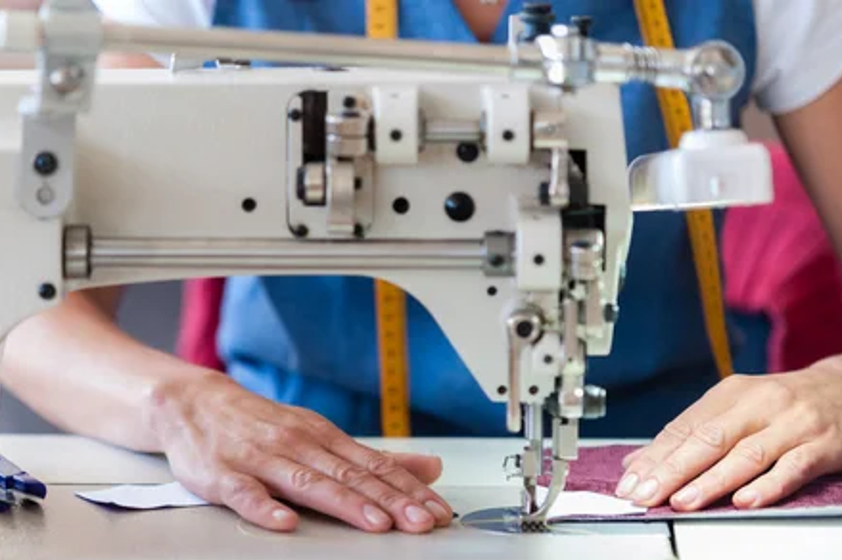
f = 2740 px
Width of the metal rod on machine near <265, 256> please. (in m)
0.016 m
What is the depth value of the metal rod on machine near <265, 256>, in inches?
58.0 in
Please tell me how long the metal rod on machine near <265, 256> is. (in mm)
224 mm
